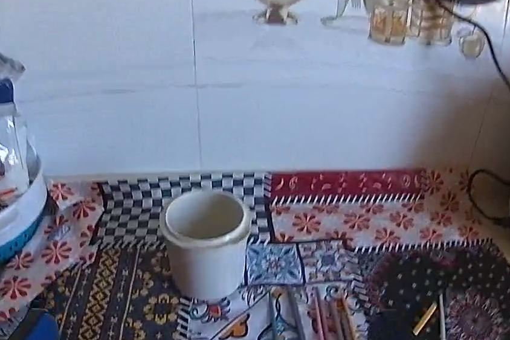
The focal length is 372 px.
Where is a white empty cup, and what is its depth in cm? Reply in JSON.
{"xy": [207, 242], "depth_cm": 36.1}
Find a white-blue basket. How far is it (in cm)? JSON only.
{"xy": [2, 230], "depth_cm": 38.6}
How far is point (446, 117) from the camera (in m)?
0.48
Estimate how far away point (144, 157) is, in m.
0.54
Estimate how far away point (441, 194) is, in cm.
53.8
